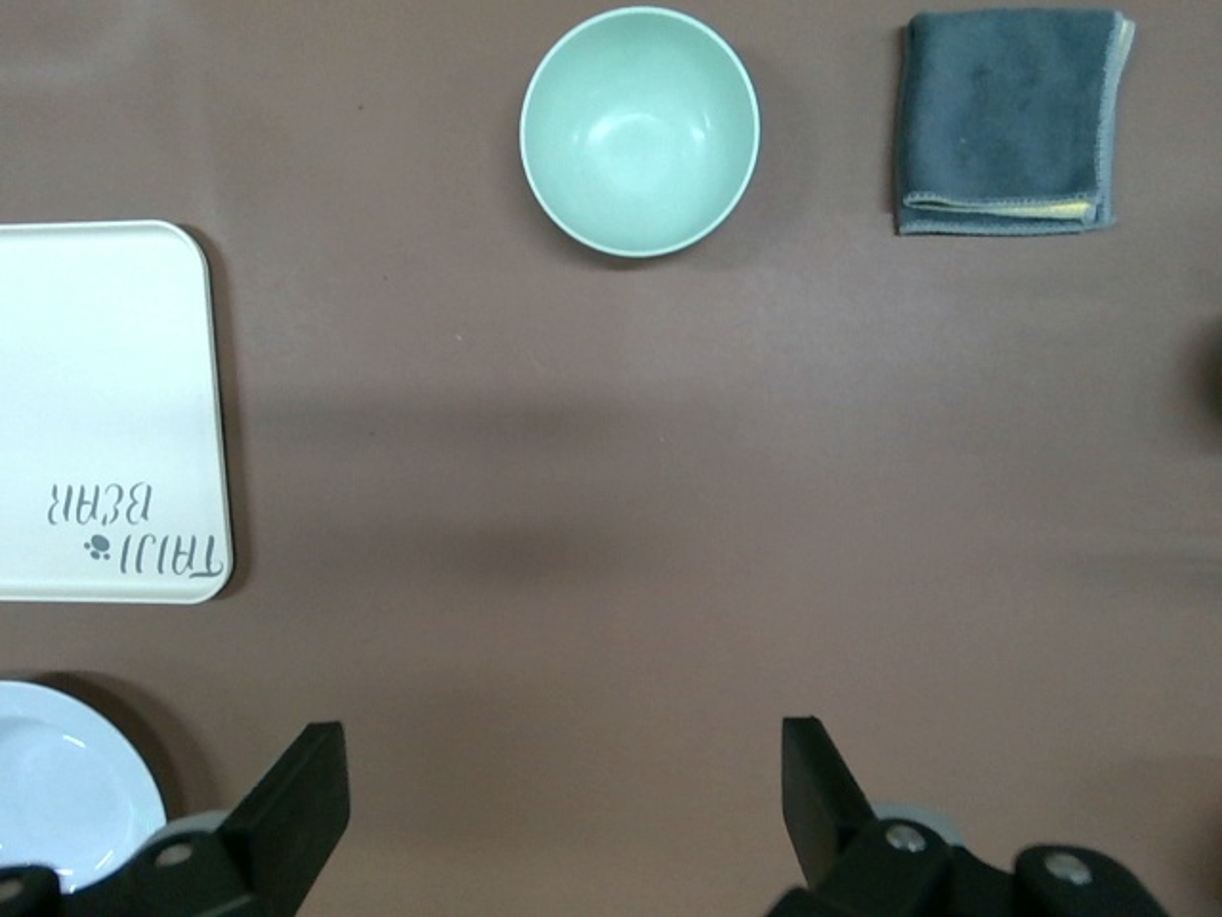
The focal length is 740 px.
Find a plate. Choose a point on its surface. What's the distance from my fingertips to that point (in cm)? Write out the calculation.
Where the fingertips would meet: at (566, 730), depth: about 16.4 cm
Plate: at (111, 449), depth: about 52.3 cm
Ahead = object depth - fingertip depth = 52.3 - 16.4 = 35.9 cm
Right of the fingertips: about -34.9 cm
Down from the fingertips: about -6.8 cm
Total distance = sqrt(ahead^2 + right^2 + down^2) = sqrt(35.9^2 + (-34.9)^2 + (-6.8)^2) = 50.5 cm
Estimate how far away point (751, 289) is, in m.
0.467
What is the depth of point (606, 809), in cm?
52.5
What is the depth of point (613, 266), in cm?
47.3
